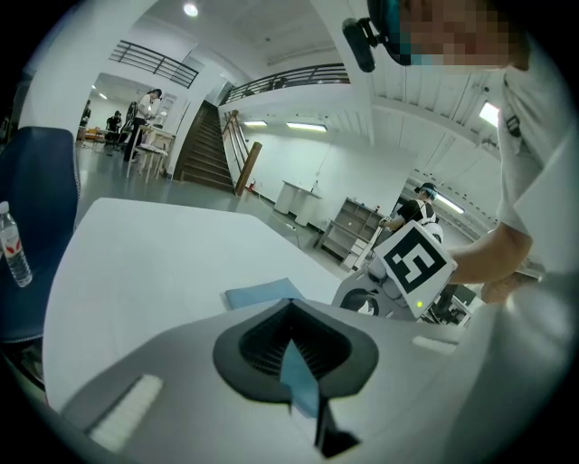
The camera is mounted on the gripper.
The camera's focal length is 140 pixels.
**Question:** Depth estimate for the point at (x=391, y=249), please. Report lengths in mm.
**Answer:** The depth is 142mm.

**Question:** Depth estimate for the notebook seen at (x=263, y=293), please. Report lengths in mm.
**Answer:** The depth is 242mm.

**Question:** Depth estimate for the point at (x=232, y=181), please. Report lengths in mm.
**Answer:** The depth is 3068mm.

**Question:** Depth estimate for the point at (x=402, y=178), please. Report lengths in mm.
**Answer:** The depth is 2282mm.

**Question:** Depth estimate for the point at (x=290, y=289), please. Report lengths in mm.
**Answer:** The depth is 284mm.

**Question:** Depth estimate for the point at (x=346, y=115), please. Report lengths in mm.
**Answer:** The depth is 2224mm.

